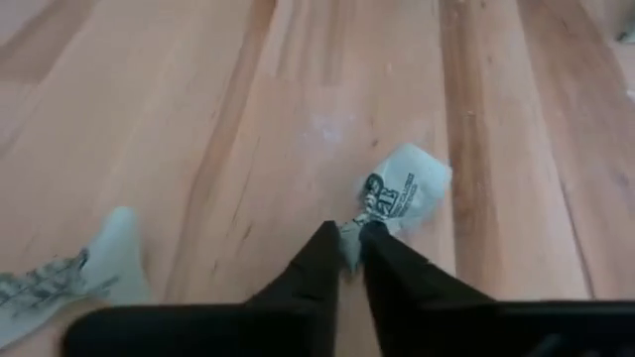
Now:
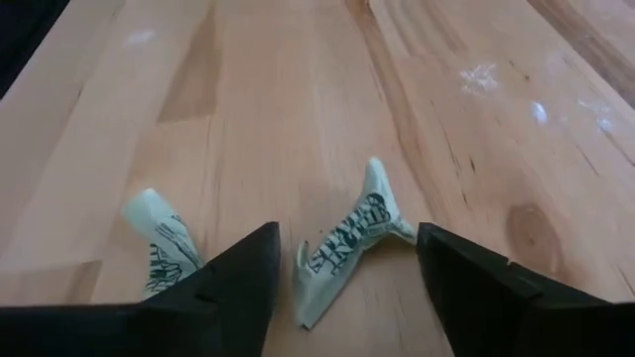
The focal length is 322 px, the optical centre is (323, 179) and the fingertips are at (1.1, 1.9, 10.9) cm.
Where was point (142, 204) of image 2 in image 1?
out of view
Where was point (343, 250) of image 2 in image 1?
[25, 298]
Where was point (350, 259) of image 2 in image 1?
[43, 307]
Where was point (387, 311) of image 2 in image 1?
out of view
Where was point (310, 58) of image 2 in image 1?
[175, 48]
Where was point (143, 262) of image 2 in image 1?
out of view
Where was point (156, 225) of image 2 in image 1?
out of view
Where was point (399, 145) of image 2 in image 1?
[194, 179]
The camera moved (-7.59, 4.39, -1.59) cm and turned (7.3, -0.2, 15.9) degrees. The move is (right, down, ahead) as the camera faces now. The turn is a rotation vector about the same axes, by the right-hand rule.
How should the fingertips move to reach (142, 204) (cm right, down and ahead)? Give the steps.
In image 1: out of view, so can't triangulate
Estimated depth ≈ 10.8 cm
Right of the camera = (x − centre x) × depth / focal length = (142 − 323) × 10.8 / 322 = -6.1 cm
Down from the camera = (y − centre y) × depth / focal length = (204 − 179) × 10.8 / 322 = 0.8 cm
From the fingertips = (right, down, depth) − fingertips = (-6.1, 0.8, 10.8) − (1.1, 1.9, 10.9) = (-7.2, -1.1, -0.1) cm
Between the fingers? no
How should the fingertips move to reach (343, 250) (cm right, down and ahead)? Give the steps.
In image 1: (25, 298)
Lens distortion: small
With the camera's turn undone = (25, 298) rotated by (-7.3, 0.2, -15.9) degrees = (58, 431)
Disparity in x = 58 − 343 = -285 px
Pixels from centre = 58 − 323 = -265 px
Depth = (focal length × move right − pixels from centre × move ahead) / disparity = (322 × (-7.59) − (-265) × (-1.59)) / (-285) = (-2443.98 − 421.35) / (-285) = -2865.33 / (-285) = 10.1 cm
Right of the camera = (x − centre x) × depth / focal length = (343 − 323) × 10.1 / 322 = 0.6 cm
Down from the camera = (y − centre y) × depth / focal length = (250 − 179) × 10.1 / 322 = 2.2 cm
From the fingertips = (right, down, depth) − fingertips = (0.6, 2.2, 10.1) − (1.1, 1.9, 10.9) = (-0.5, 0.3, -0.8) cm
Between the fingers? yes
